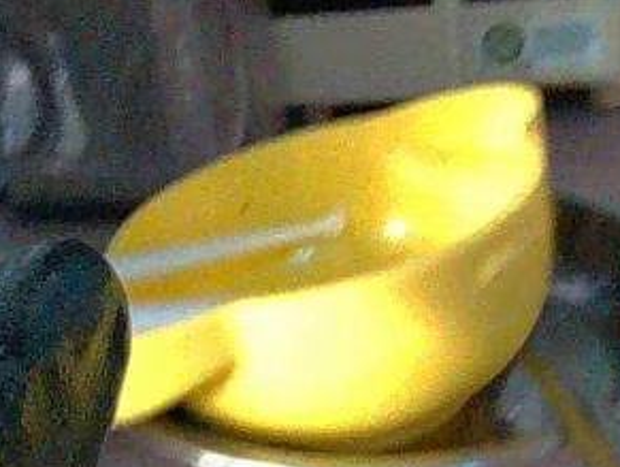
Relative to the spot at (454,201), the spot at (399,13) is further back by 16.7 cm.
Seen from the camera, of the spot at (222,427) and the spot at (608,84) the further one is the spot at (608,84).
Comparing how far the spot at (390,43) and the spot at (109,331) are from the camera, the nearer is the spot at (109,331).
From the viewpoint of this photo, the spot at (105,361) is 9.3 cm away.
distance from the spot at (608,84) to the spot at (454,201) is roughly 20.8 cm
